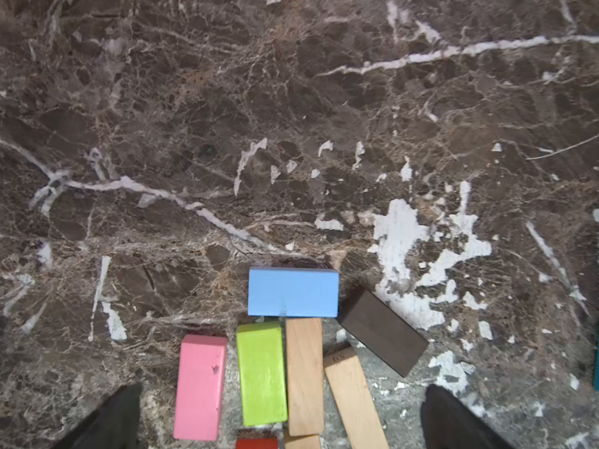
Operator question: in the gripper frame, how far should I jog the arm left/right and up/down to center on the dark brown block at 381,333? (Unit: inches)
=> Move the gripper 2.6 in right and 2.3 in down.
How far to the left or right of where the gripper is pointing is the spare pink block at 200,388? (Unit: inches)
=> Looks like 2.1 in left.
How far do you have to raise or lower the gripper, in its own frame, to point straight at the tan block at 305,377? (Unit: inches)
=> The TCP, moving up or down in gripper coordinates to center on the tan block at 305,377, needs to go 3.2 in down.
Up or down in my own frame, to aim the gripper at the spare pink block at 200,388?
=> In the gripper frame, pointing straight at the spare pink block at 200,388 requires the gripper to move down.
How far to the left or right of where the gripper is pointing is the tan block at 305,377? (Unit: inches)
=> Looks like 0.6 in right.
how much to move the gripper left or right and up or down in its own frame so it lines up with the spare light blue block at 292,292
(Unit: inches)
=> It's 0.3 in right and 1.3 in down.
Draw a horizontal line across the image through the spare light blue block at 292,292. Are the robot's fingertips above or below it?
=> In the image, the robot's fingertips are below the spare light blue block at 292,292.
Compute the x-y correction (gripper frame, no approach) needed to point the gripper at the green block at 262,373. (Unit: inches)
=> The in-plane displacement from the gripper axis to the green block at 262,373 amounts to 0.5 in left and 3.1 in down.
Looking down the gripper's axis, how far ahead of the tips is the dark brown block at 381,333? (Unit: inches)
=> Roughly 3.5 in.
